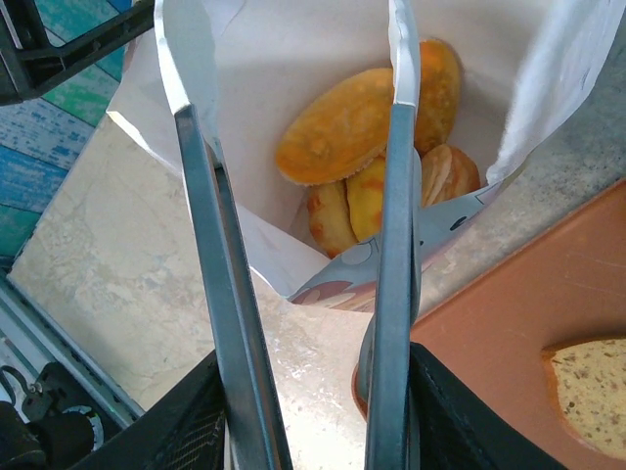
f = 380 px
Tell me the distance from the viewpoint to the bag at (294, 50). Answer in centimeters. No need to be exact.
26
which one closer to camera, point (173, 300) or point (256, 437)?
point (256, 437)
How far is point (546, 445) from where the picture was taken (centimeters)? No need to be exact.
30
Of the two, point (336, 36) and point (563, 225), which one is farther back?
point (563, 225)
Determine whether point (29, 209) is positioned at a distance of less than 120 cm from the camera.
Yes.
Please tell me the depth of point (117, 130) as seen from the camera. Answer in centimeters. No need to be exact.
52
